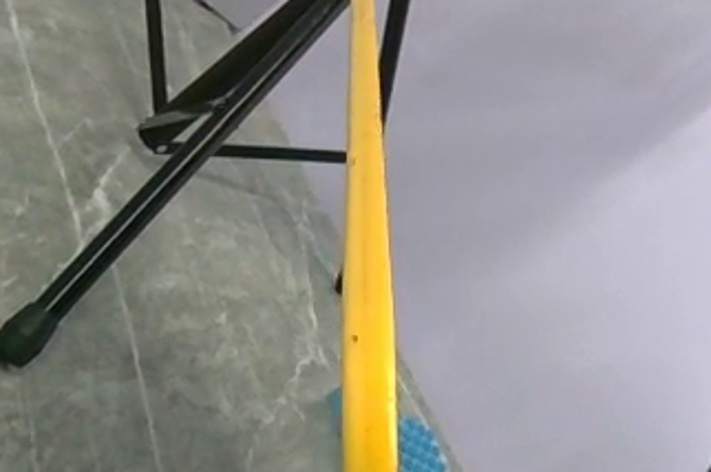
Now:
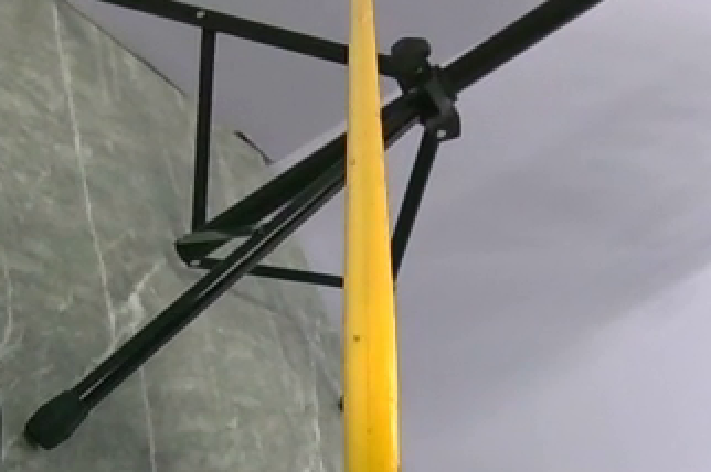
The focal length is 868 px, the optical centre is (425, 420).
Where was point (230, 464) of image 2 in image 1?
[223, 361]
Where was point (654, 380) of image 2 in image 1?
[663, 233]
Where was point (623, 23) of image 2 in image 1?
out of view
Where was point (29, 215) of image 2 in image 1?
out of view
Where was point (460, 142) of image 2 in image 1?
out of view
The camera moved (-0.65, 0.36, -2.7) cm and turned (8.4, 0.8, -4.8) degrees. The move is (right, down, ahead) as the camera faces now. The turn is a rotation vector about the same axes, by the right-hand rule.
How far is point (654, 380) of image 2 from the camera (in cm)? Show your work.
Match in image 1: (663, 233)
Lens distortion: small
With the camera's turn undone = (663, 233) rotated by (-8.4, -0.8, 4.8) degrees = (655, 383)
Shift in y = 383 - 380 = 3 px, too small to triangulate
Depth by eye ≈ 83.7 cm
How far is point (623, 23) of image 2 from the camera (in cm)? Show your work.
Match in image 1: out of view, so can't triangulate
Depth by eye ≈ 86.7 cm
